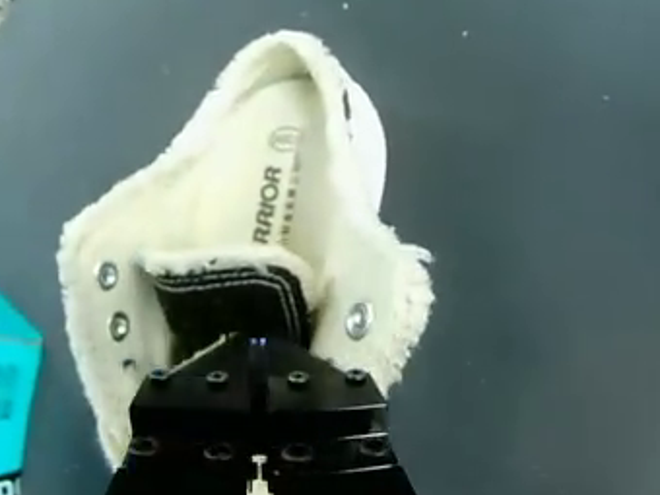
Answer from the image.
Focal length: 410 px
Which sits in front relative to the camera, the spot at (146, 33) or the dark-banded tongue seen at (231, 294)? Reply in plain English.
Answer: The closer one is the dark-banded tongue seen at (231, 294).
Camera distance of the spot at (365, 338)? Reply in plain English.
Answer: The depth is 10.8 cm.
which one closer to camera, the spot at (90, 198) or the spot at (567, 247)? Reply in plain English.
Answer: The spot at (567, 247) sits closer.
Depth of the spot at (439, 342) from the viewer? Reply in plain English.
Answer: It's about 17.1 cm away.
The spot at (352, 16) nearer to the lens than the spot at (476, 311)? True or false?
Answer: false
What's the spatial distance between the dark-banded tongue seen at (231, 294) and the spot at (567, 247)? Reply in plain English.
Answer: Estimated: 14.2 cm.
